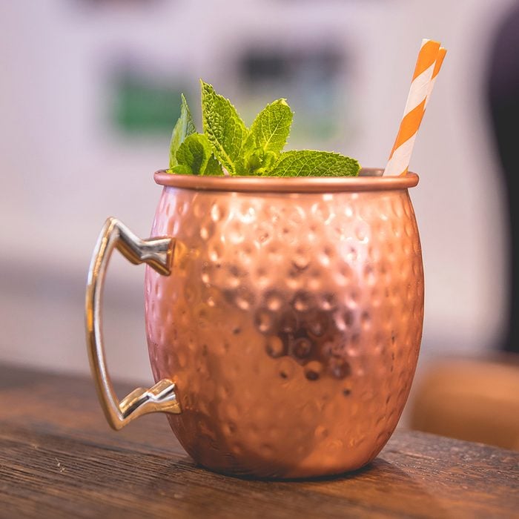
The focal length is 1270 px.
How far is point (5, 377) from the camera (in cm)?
58.3
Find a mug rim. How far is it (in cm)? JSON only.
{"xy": [289, 183], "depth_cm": 40.8}
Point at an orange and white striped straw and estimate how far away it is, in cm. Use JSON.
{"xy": [416, 106], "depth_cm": 44.0}
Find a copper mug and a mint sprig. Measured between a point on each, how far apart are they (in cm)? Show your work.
Copper mug: pixel (273, 317), depth: about 40.8 cm
Mint sprig: pixel (245, 144), depth: about 44.3 cm
Difference in the image plane: about 5.9 cm
Depth difference = 44.3 - 40.8 = 3.5 cm
Total distance = sqrt(difference in the image plane^2 + depth difference^2) = sqrt(5.9^2 + 3.5^2) = 6.9 cm
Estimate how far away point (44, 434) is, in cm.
48.7
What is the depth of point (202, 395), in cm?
42.2
